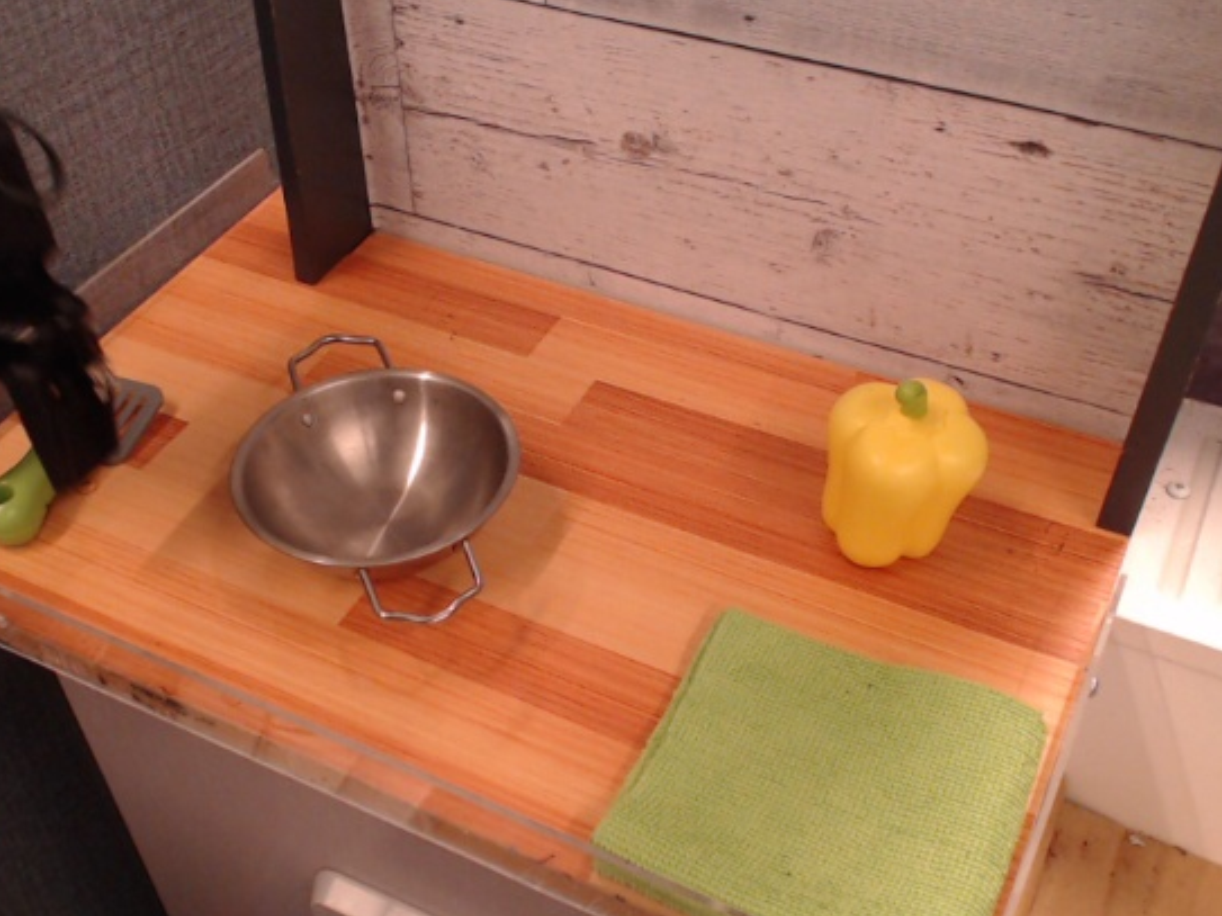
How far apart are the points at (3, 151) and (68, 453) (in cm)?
9.2
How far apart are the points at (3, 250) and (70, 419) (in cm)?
5.5
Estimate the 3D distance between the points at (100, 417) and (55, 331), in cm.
3.8
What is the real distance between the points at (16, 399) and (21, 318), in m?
0.03
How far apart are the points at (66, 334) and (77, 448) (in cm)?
4.7
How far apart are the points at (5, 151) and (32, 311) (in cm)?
5.2
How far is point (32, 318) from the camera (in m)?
0.40
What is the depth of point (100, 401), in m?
0.44
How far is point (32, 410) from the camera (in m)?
0.41
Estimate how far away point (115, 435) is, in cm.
44.5
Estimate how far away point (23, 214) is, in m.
0.42
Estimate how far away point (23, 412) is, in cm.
41.6
